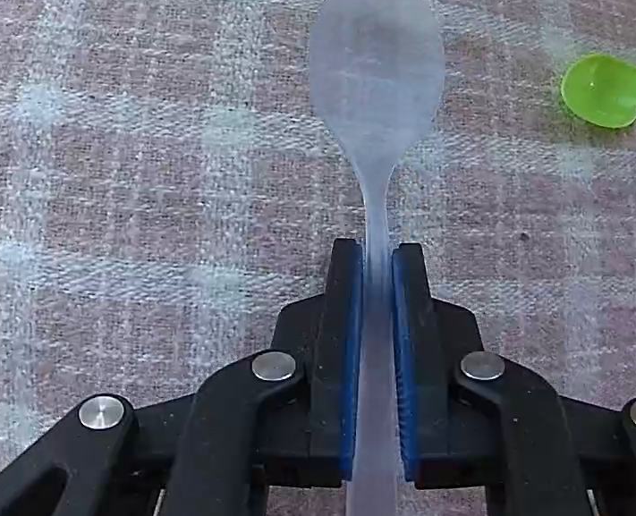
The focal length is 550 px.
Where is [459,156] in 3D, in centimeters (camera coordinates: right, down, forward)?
(3.7, -2.6, 14.1)

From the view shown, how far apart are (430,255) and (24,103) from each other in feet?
0.358

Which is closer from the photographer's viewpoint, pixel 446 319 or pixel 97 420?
pixel 97 420

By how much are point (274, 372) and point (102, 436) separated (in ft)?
0.096

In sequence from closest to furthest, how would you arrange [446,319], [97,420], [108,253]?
1. [97,420]
2. [446,319]
3. [108,253]

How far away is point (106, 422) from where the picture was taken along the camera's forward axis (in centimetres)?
7.8

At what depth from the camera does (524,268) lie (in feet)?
0.466

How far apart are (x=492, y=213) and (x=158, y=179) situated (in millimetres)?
85

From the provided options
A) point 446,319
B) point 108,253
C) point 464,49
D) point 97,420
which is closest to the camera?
point 97,420

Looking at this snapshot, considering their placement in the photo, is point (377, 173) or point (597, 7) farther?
point (597, 7)

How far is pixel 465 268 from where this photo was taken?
0.455ft

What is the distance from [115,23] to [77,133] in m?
0.031

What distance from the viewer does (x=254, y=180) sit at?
13.0 centimetres

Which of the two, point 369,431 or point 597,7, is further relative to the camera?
point 597,7

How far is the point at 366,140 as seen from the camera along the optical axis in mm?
136

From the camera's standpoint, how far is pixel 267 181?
0.430 feet

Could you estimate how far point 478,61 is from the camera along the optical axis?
14.5cm

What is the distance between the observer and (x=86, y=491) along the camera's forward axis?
0.217 ft

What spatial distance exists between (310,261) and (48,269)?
6.3cm

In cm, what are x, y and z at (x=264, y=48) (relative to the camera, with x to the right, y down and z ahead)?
(-1.4, -5.3, 13.4)

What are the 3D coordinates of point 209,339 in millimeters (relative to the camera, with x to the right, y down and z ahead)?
(-25, 19, 126)

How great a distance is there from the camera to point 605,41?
0.156 meters

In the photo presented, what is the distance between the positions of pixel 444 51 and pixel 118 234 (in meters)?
0.099
